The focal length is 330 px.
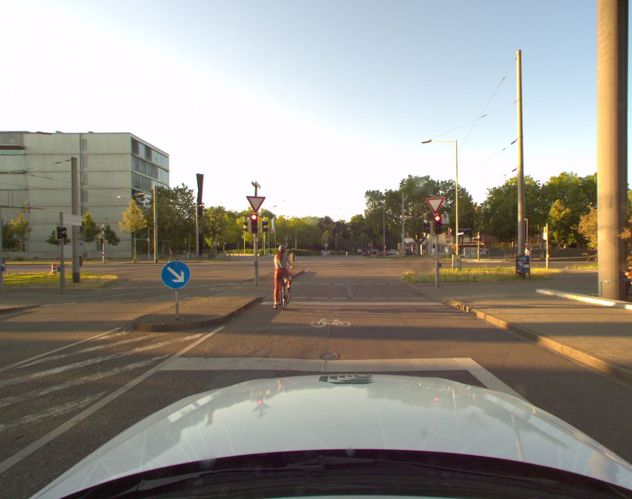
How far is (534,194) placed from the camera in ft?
197

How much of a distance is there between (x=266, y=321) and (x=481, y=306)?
18.0 ft

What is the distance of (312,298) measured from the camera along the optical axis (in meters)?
11.0

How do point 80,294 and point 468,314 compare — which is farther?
point 80,294

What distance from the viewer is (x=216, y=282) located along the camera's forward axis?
57.7ft

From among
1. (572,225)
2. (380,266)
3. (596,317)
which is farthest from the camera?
(380,266)

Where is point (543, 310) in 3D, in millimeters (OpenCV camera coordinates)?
(5411, 1428, 7322)

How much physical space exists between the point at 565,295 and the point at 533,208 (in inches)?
2218

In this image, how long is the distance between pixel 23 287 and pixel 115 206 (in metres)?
62.5

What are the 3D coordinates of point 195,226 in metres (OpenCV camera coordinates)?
(-22.10, -4.17, 62.93)

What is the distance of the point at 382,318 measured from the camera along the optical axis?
7.64 meters

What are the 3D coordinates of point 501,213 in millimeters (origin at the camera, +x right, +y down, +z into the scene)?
(34138, -6402, 57197)

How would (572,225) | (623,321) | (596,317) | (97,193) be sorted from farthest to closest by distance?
(97,193) → (572,225) → (596,317) → (623,321)

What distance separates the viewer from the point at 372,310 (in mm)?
8748

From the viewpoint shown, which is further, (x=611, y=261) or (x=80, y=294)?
(x=80, y=294)

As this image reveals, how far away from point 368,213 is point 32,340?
6470cm

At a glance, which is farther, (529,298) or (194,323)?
(529,298)

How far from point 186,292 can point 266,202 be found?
16.1 ft

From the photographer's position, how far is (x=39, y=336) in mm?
6960

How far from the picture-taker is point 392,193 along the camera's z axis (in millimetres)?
66306

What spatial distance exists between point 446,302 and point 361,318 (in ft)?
12.0

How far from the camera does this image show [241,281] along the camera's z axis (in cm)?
1796

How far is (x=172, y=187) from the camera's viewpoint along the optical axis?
7536 centimetres
